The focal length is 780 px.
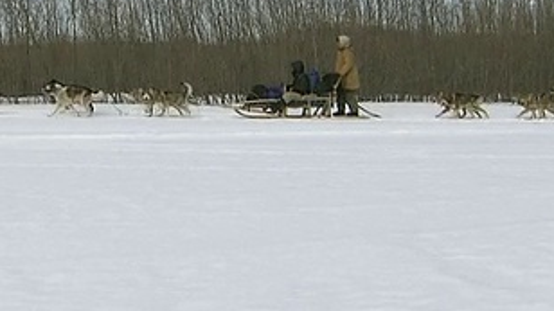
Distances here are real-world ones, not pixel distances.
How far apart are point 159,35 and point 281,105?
8175mm

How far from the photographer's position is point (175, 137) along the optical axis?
1076cm

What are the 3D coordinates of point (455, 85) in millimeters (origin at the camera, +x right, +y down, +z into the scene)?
(5228, -2066, 23126)

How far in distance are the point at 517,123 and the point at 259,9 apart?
11.2m

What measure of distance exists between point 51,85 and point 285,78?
23.9 feet

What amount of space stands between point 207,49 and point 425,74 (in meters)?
6.43

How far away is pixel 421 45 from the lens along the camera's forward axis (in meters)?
23.6

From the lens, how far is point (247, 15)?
23327 millimetres

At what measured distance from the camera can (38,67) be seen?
2014 centimetres

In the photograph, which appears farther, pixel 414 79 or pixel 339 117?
pixel 414 79

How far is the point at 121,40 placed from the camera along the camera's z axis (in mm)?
21468

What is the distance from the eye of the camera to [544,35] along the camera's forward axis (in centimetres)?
2489

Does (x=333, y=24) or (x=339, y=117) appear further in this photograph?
(x=333, y=24)

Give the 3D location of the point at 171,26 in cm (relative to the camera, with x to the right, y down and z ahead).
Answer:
(-309, -379, 2250)

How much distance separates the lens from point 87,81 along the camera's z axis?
822 inches

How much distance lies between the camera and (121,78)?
21.2 meters

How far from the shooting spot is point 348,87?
50.8ft

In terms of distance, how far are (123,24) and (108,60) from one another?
131cm

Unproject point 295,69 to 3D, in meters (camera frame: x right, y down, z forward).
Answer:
(0.38, -1.75, 15.74)

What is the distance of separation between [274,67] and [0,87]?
7.60m
